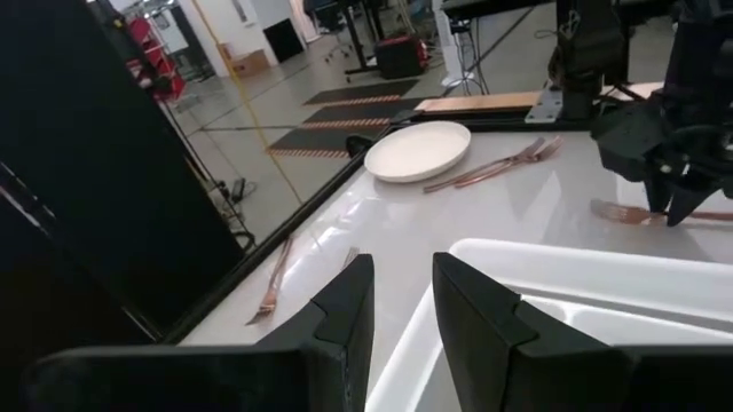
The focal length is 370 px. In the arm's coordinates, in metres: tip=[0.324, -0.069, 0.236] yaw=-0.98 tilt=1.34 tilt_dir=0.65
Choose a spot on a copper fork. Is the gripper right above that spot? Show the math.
Copper fork: pixel (620, 212)
Going straight down, the gripper lands: below the picture
Error right in the picture: about 0.233 m
Error up in the picture: about 0.284 m
Picture right, in the arm's axes = (cos(yaw), sin(yaw)) = (cos(-0.98), sin(-0.98)) = (0.557, -0.830)
Picture up, in the arm's axes = (-sin(yaw), cos(yaw)) = (0.830, 0.557)
Move = error right * picture right + error up * picture up = 0.233 * (0.557, -0.830) + 0.284 * (0.830, 0.557) = (0.366, -0.035) m
New position = tip + move = (0.324, -0.069) + (0.366, -0.035) = (0.690, -0.104) m
Distance to move = sqrt(0.366^2 + (-0.035)^2) = 0.368 m
Lined up (within 0.02 m)? 0.368 >= 0.02, so no
